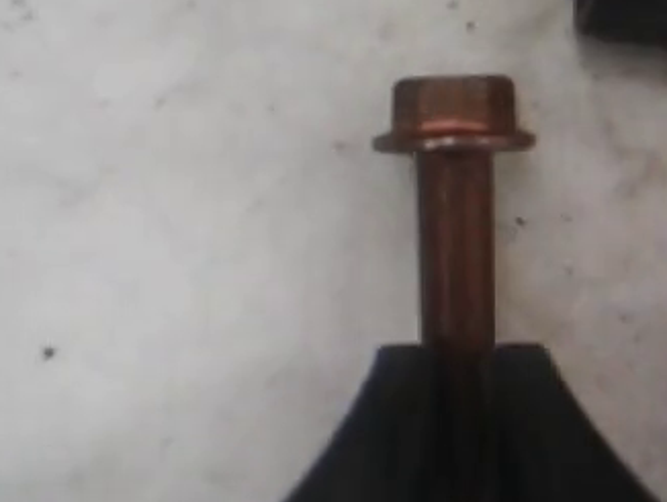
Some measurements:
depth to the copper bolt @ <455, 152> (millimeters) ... 110
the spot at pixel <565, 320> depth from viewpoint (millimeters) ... 132
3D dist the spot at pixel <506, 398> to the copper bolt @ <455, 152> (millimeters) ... 27
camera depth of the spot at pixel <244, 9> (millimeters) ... 125
